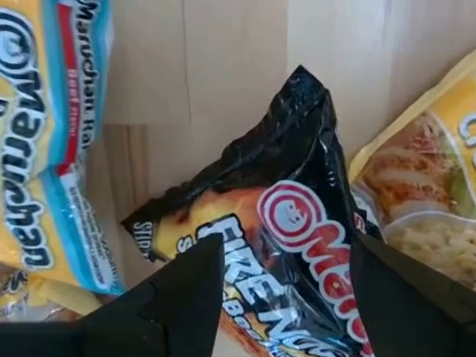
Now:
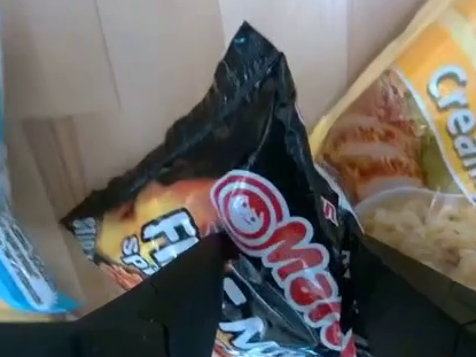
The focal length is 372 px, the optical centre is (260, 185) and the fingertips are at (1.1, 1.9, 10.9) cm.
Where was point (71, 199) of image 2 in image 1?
[132, 202]
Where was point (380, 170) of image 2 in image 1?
[412, 194]
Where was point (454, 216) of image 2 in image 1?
[474, 239]
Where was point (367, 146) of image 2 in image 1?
[403, 173]
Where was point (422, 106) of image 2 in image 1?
[453, 142]
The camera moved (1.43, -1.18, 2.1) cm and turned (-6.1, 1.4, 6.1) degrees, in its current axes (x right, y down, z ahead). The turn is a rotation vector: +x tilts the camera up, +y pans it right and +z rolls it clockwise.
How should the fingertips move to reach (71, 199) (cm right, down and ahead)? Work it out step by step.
Match in image 1: (132, 202)
Lens distortion: small
Corrected for the turn = (132, 202) rotated by (6.1, -1.4, -6.1) degrees = (122, 177)
Parallax in x = 122 − 71 = 51 px
Pixels from centre = 122 − 260 = -138 px
Depth = (focal length × move right − pixels from centre × move ahead) ÷ parallax = (372 × 1.43 − (-138) × 2.1) ÷ 51 = (531.96 − (-289.8)) ÷ 51 = 821.76 ÷ 51 = 16.1 cm
Right of the camera = (x − centre x) × depth ÷ focal length = (71 − 260) × 16.1 ÷ 372 = -8.2 cm
Down from the camera = (y − centre y) × depth ÷ focal length = (199 − 185) × 16.1 ÷ 372 = 0.6 cm
From the fingertips = (right, down, depth) − fingertips = (-8.2, 0.6, 16.1) − (1.1, 1.9, 10.9) = (-9.3, -1.3, 5.2) cm
Is that point where the fingertips would close? no
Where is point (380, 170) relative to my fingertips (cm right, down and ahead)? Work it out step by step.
Match in image 1: (412, 194)
Lens distortion: small
Corrected for the turn = (412, 194) rotated by (6.1, -1.4, -6.1) degrees = (400, 139)
Parallax in y = 139 − 170 = -31 px
Pixels from centre = 139 − 185 = -46 px
Depth = (focal length × move down − pixels from centre × move ahead) ÷ parallax = (372 × (-1.18) − (-46) × 2.1) ÷ (-31) = (-438.96 − (-96.6)) ÷ (-31) = -342.36 ÷ (-31) = 11.0 cm
Right of the camera = (x − centre x) × depth ÷ focal length = (380 − 260) × 11.0 ÷ 372 = 3.5 cm
Down from the camera = (y − centre y) × depth ÷ focal length = (170 − 185) × 11.0 ÷ 372 = -0.4 cm
From the fingertips = (right, down, depth) − fingertips = (3.5, -0.4, 11.0) − (1.1, 1.9, 10.9) = (2.4, -2.3, 0.1) cm
Is that point where the fingertips would close? no
